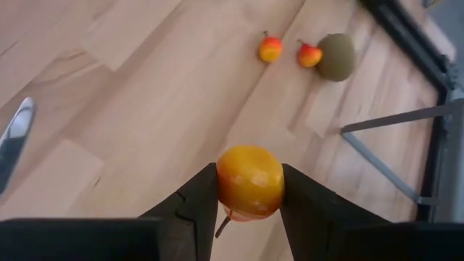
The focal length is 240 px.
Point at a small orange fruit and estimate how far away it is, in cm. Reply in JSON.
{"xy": [250, 180], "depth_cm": 8.6}
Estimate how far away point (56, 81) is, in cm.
21.9
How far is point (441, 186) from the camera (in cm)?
21.1
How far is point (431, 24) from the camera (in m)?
0.589
